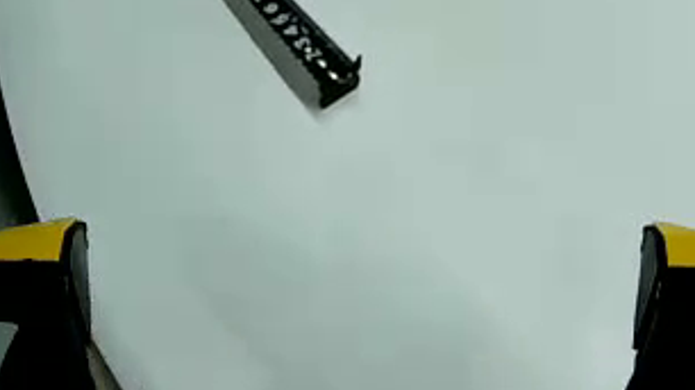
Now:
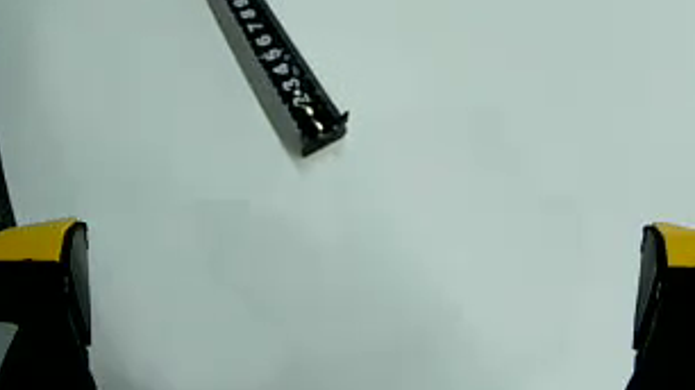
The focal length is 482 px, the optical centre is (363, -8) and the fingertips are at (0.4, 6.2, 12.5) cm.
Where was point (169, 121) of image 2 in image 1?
[183, 89]
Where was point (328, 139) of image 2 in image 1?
[345, 87]
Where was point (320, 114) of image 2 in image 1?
[333, 65]
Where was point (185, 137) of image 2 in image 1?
[200, 102]
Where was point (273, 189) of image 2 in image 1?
[288, 149]
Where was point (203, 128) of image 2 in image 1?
[217, 93]
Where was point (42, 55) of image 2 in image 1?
[49, 42]
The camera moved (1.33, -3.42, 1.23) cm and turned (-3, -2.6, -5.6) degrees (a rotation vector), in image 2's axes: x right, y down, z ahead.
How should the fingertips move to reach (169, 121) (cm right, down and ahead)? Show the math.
In image 1: (183, 89)
Lens distortion: significant, but it mostly cancels in the depth
Without the rotation = (183, 89) rotated by (3, 2.6, 5.6) degrees = (202, 45)
Disparity in y = 45 - 121 = -76 px
Pixels from centre = 45 - (-8) = 53 px
Depth = (focal length × move down - pixels from centre × move ahead) / disparity = (482 × (-3.42) - 53 × 1.23) / (-76) = (-1648.44 - 65.19) / (-76) = -1713.63 / (-76) = 22.5 cm
Right of the camera ≈ -9.9 cm
Down from the camera ≈ 6.6 cm
Offset = (right, down, depth) - fingertips = (-9.9, 6.6, 22.5) - (0.4, 6.2, 12.5) = (-10.3, 0.4, 10.0) cm
Between the fingers? no
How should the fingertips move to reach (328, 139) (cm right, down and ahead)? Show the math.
In image 1: (345, 87)
Lens distortion: small
Without the rotation = (345, 87) rotated by (3, 2.6, 5.6) degrees = (359, 60)
Disparity in y = 60 - 139 = -79 px
Pixels from centre = 60 - (-8) = 68 px
Depth = (focal length × move down - pixels from centre × move ahead) / disparity = (482 × (-3.42) - 68 × 1.23) / (-79) = (-1648.44 - 83.64) / (-79) = -1732.08 / (-79) = 21.9 cm
Right of the camera ≈ -1.7 cm
Down from the camera ≈ 6.9 cm
Offset = (right, down, depth) - fingertips = (-1.7, 6.9, 21.9) - (0.4, 6.2, 12.5) = (-2.1, 0.7, 9.4) cm
Between the fingers? no
